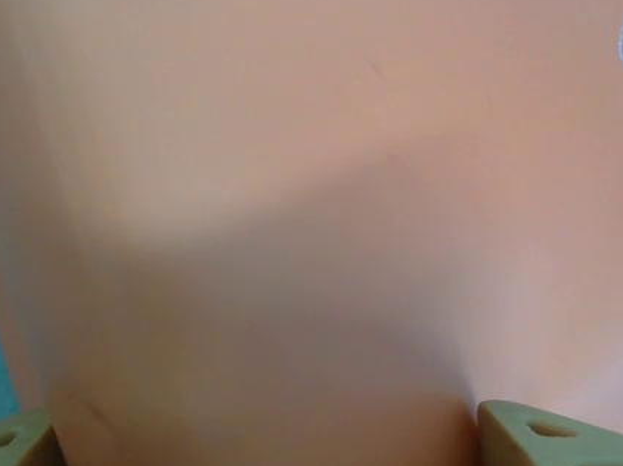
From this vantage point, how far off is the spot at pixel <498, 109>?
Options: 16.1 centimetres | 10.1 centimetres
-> 10.1 centimetres
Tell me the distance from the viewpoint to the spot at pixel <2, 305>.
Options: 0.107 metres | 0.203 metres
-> 0.107 metres
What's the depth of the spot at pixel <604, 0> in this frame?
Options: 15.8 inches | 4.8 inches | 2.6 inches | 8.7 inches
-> 4.8 inches
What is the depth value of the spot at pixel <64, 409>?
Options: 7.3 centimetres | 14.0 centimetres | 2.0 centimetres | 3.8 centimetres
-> 7.3 centimetres
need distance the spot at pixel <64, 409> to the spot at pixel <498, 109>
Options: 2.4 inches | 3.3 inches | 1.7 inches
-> 3.3 inches
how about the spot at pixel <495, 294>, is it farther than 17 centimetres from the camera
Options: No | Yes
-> No
